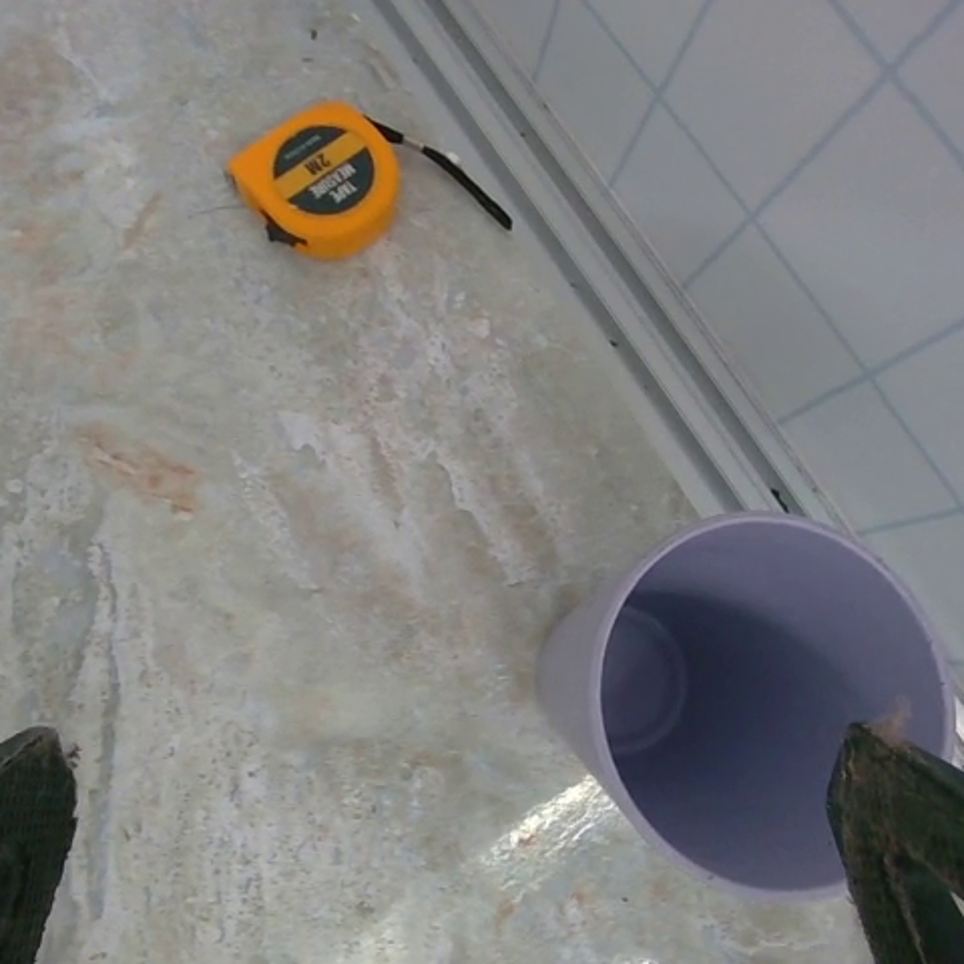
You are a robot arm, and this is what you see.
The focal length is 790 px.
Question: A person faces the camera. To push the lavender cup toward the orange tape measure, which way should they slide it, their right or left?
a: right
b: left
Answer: a

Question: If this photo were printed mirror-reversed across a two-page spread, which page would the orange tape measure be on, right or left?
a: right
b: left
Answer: a

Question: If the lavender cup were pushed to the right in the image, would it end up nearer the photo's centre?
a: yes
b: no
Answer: b

